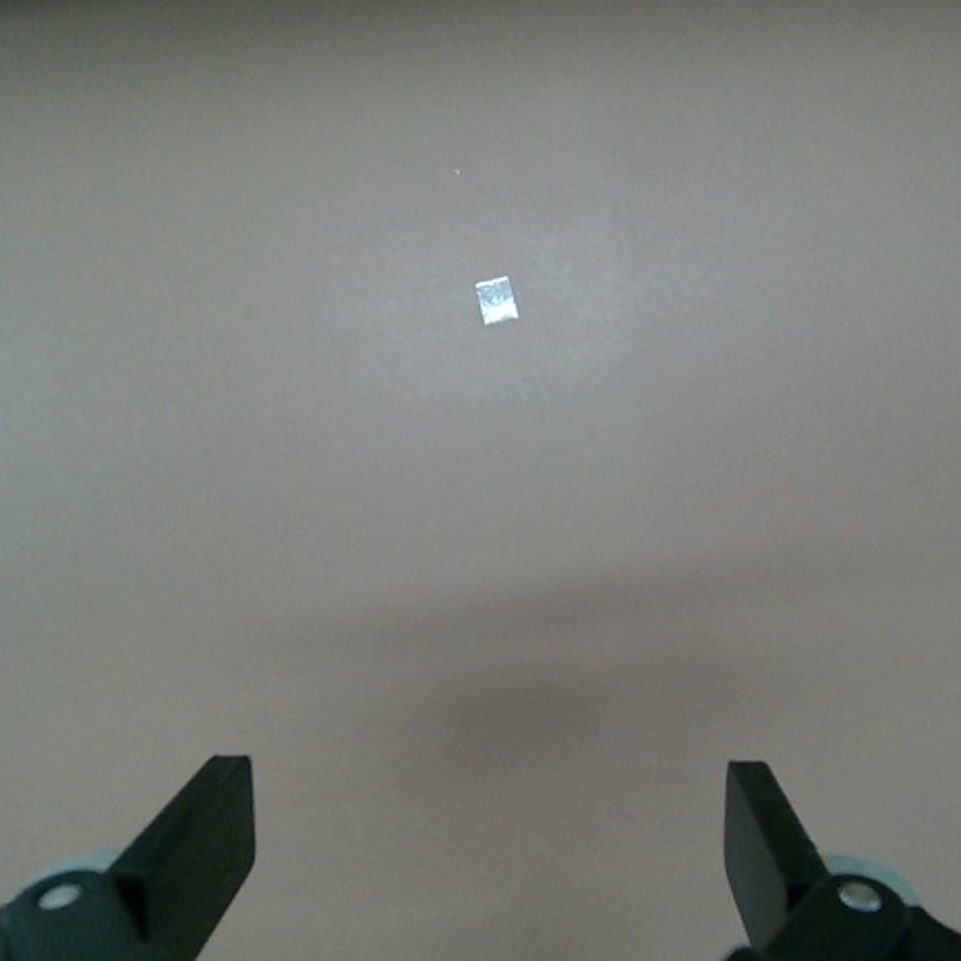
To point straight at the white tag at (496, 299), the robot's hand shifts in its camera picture up.
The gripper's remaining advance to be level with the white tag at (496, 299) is 42 cm.
